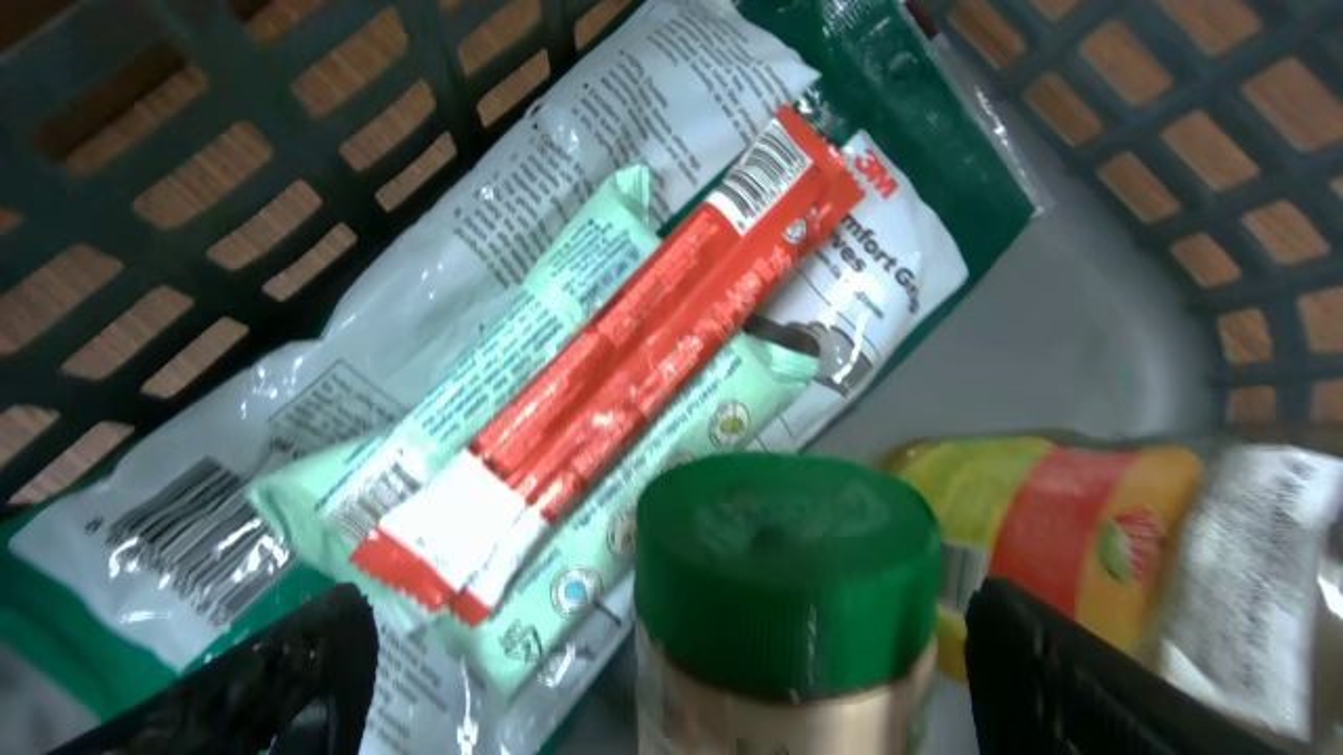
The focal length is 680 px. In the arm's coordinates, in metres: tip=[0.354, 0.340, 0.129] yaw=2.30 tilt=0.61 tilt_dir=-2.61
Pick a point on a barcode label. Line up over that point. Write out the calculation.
Barcode label: pixel (771, 166)
Where the gripper would land: (630, 557)
Gap right in the image ≈ 0.033 m
Gap up in the image ≈ 0.099 m
Image right, in the arm's axes = (cos(yaw), sin(yaw)) = (cos(2.30), sin(2.30)) = (-0.666, 0.746)
Image up, in the arm's axes = (-sin(yaw), cos(yaw)) = (-0.746, -0.666)
Move = gap right * image right + gap up * image up = 0.033 * (-0.666, 0.746) + 0.099 * (-0.746, -0.666) = (-0.096, -0.041) m
Target = tip + move = (0.354, 0.340) + (-0.096, -0.041) = (0.258, 0.299) m
Distance to move = sqrt((-0.096)^2 + (-0.041)^2) = 0.104 m
Lined up before moving (within 0.02 m)? 0.104 >= 0.02, so no
